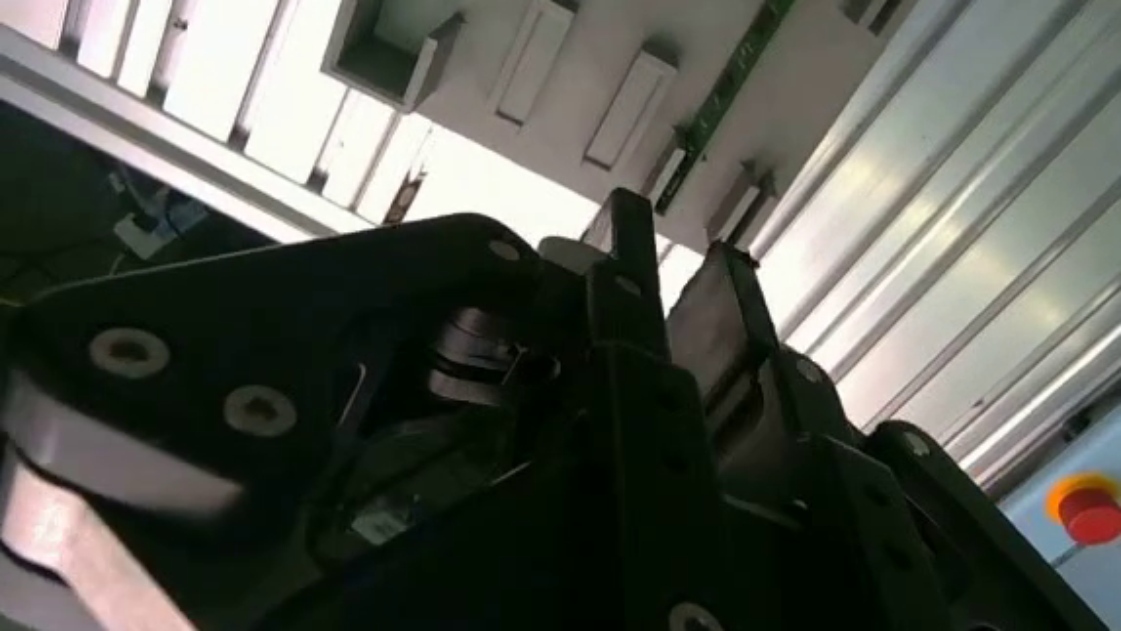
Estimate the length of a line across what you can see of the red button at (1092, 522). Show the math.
Physical span ≈ 2.9 cm
Opposite edges: (1092, 487), (1092, 544)
Span in pixels = 544 - 487 = 57 px
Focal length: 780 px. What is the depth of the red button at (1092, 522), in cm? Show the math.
Distance from the camera = focal length · physical span / span in pixels = 780 · 2.9 / 57 = 39.7 cm
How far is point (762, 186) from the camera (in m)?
0.342
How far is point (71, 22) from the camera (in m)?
0.342
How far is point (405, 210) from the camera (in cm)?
37.9
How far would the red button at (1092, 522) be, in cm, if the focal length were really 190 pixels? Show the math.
Distance from the camera = focal length · physical span / span in pixels = 190 · 2.9 / 57 = 9.7 cm
